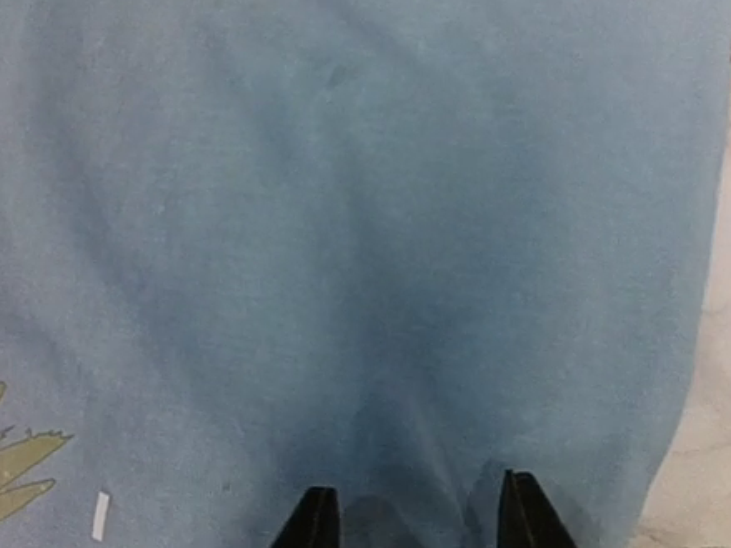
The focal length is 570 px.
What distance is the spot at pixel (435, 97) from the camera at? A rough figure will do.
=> 111 mm.
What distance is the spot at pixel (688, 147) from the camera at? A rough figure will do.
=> 110 mm.
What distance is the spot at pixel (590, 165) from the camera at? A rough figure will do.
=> 109 mm.
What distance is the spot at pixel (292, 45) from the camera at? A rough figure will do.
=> 112 mm.
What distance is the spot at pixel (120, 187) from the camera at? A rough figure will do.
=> 111 mm.
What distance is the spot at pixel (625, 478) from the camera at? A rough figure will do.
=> 106 mm.
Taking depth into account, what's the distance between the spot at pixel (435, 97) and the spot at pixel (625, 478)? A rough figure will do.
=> 88 mm.
